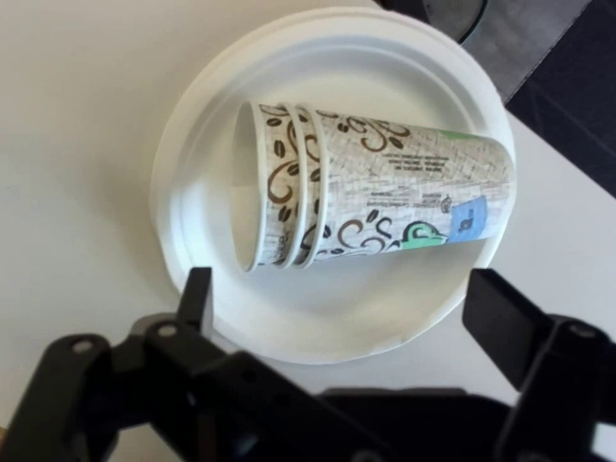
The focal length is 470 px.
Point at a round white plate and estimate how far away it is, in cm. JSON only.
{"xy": [358, 61], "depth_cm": 26.9}
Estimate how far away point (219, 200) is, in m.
0.30
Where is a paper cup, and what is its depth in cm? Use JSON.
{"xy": [269, 172], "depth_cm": 21.5}
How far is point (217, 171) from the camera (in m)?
0.29
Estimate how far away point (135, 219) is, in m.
0.30
